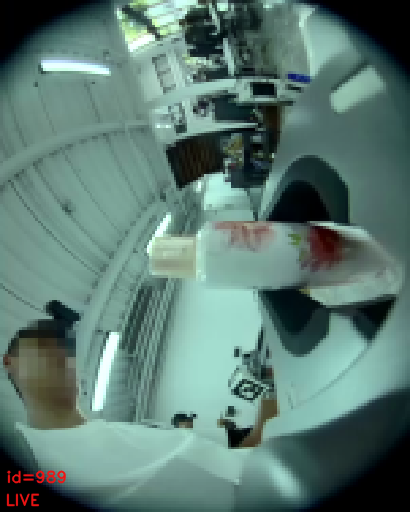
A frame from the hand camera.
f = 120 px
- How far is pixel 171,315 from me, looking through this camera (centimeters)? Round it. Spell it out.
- two hundred forty-six centimetres
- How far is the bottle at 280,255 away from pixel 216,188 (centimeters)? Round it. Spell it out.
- six hundred ninety-eight centimetres
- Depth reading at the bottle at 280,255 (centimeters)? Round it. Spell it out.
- eight centimetres
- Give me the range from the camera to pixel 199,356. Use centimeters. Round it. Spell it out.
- one hundred ninety-three centimetres
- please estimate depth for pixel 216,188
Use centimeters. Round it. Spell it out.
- six hundred one centimetres
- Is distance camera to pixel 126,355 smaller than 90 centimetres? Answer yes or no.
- no
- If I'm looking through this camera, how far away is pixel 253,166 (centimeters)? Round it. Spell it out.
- two hundred forty-four centimetres
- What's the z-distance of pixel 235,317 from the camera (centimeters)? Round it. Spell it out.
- two hundred twenty-five centimetres
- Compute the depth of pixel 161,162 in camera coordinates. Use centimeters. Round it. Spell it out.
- two hundred seventy-four centimetres
